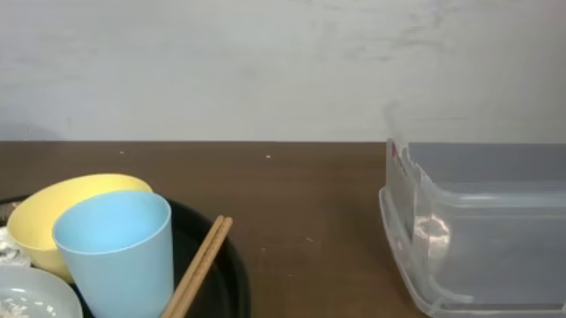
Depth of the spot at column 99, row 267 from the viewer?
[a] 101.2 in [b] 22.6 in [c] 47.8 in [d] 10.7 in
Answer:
d
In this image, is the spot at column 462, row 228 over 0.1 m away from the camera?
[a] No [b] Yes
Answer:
b
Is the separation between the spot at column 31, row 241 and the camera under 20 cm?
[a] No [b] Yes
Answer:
a
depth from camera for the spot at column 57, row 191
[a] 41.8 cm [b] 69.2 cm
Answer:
a
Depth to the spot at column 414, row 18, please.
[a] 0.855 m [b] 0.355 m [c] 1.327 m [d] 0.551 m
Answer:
d
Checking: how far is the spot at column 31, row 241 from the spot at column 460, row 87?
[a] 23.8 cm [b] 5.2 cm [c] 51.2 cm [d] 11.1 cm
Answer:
c
